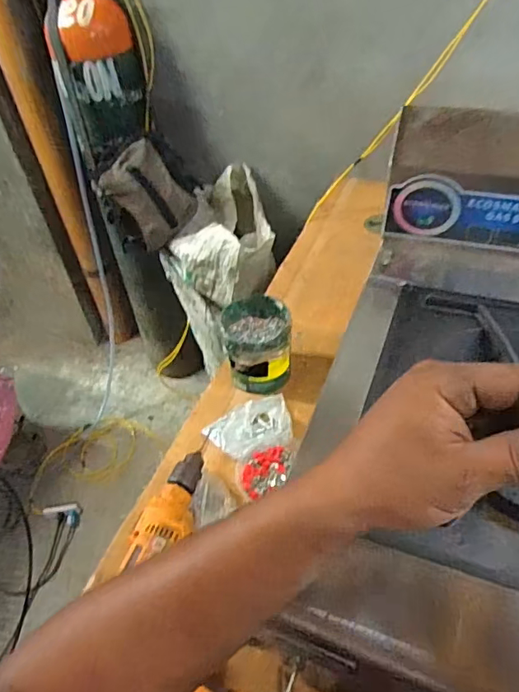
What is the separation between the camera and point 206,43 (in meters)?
1.273

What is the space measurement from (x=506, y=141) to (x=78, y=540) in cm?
157.4

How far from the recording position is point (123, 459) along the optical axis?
5.825 ft

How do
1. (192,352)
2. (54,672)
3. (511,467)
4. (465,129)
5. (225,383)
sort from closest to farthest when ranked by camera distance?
(511,467) → (54,672) → (465,129) → (225,383) → (192,352)

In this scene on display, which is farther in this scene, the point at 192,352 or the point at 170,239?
the point at 192,352

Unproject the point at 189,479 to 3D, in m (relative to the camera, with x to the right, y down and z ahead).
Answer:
(-0.096, 0.185, 0.694)

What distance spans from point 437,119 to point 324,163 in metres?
0.857

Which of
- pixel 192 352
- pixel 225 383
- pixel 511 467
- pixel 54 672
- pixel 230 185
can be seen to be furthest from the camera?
pixel 192 352

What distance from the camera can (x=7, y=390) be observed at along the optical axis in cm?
146.1

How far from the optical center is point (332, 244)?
45.86 inches

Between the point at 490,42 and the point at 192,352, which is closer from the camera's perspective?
the point at 490,42

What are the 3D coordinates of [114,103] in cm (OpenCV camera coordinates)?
(-36.5, -60.8, 125.7)

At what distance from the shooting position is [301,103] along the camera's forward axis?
128.2 centimetres

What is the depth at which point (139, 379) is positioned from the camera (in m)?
2.027

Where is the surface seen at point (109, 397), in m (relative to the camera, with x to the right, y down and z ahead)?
(-0.580, 0.199, 1.933)

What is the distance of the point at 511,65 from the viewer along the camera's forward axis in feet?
3.344

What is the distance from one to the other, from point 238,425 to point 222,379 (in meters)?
0.123

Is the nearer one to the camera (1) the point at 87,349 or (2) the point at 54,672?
(2) the point at 54,672

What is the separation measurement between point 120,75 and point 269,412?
96.5 centimetres

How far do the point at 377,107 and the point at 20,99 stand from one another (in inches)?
40.16

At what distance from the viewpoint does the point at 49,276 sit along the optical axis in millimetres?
1935

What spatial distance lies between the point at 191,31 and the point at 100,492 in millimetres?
1392

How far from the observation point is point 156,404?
72.71 inches
